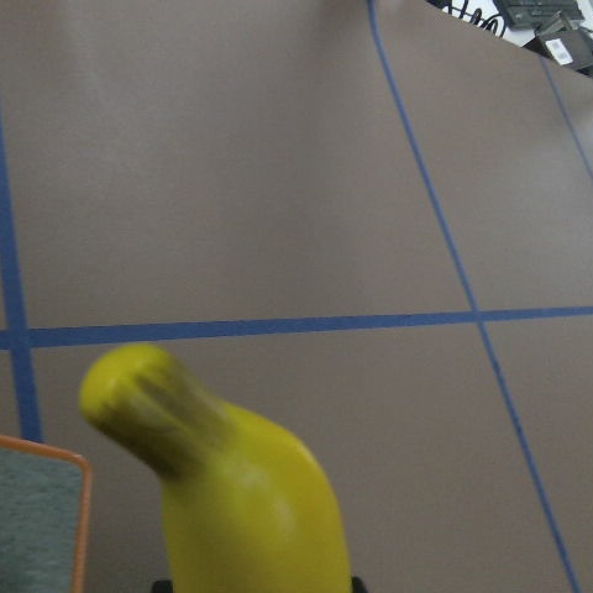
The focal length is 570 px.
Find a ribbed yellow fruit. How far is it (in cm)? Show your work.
Location: (250, 512)
Opposite edges: (162, 507), (296, 437)
Span in pixels = sqrt((296 - 162)**2 + (507 - 437)**2) = 151 px
Real span ~ 3.9 cm
Depth = focal length * real span / span in pixels = 570 * 3.9 / 151 = 14.7 cm
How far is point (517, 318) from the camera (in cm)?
54.7
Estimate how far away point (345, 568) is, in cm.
14.7
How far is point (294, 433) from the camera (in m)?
0.360
